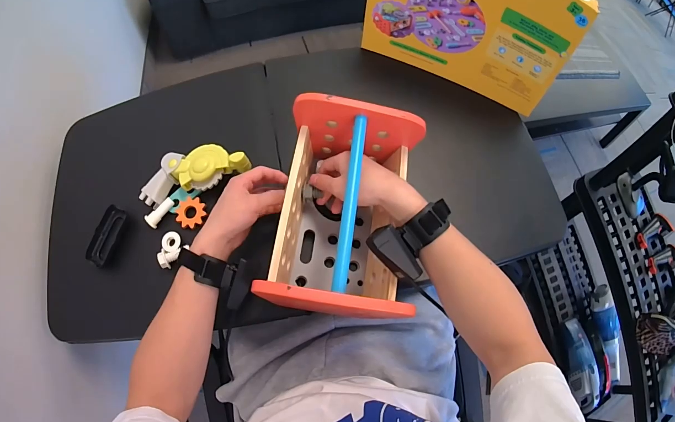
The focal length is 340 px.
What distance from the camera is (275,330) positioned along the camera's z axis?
1.673 ft

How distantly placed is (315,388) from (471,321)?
21.2cm

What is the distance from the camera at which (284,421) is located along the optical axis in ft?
1.155

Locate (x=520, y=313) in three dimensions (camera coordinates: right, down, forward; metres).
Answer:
(0.201, 0.111, 0.318)

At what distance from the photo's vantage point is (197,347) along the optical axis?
359 millimetres

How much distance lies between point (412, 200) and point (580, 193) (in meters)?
0.750

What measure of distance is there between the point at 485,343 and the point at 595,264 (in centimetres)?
119.2

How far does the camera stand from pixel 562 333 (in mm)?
1030

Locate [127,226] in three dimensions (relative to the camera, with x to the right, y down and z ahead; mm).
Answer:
(-346, 25, 481)

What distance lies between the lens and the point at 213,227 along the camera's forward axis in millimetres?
399

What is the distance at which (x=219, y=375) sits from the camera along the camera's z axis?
578mm

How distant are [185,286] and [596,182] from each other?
103.0 cm

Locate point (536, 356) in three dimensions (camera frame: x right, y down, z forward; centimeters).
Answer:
(21.8, 15.5, 29.6)

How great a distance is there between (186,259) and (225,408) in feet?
1.233

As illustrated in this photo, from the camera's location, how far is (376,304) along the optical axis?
34.2cm

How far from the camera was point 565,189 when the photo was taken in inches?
52.35

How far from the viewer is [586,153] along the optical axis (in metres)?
1.461

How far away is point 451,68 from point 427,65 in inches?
2.03
